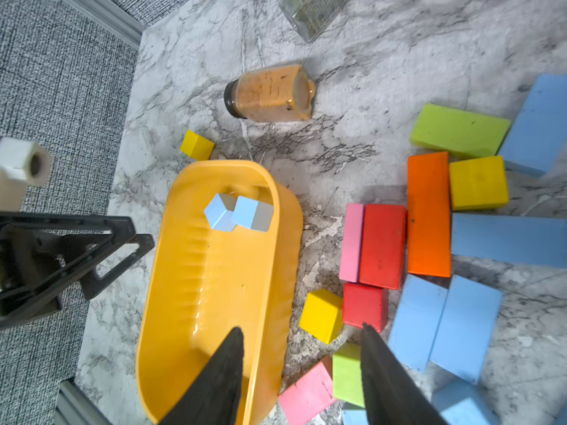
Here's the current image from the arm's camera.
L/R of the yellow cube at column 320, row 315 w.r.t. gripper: right
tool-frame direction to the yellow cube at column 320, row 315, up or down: down
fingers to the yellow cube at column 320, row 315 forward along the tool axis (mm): 80
